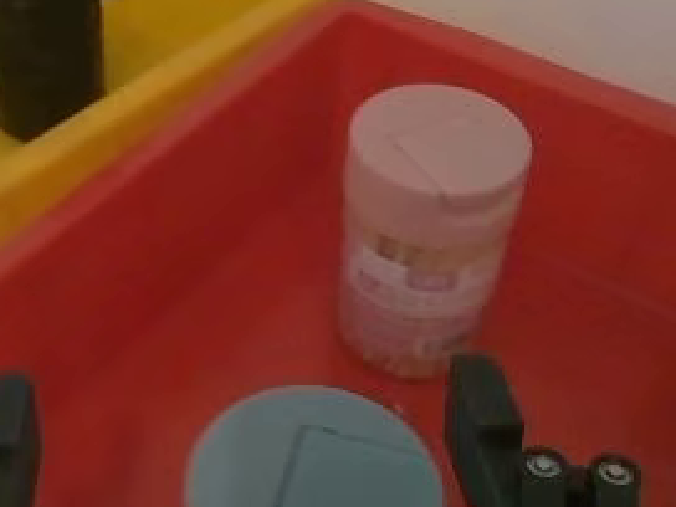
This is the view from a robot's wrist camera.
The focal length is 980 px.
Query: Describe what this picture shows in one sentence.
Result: Two round lidded containers, one with a pink lid and one with a grey-blue lid, are in a red bin next to a yellow bin, with dark gripper parts at the bottom of the view.
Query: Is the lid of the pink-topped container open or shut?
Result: The lid of the pink-topped container is shut.
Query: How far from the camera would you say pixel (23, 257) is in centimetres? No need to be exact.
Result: The camera is 25 cm from pixel (23, 257).
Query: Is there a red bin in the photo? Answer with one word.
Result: Yes
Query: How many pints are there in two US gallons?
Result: There are 16 US pints in two US gallons.
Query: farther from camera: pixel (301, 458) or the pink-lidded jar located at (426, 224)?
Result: The pink-lidded jar located at (426, 224) sits farther back.
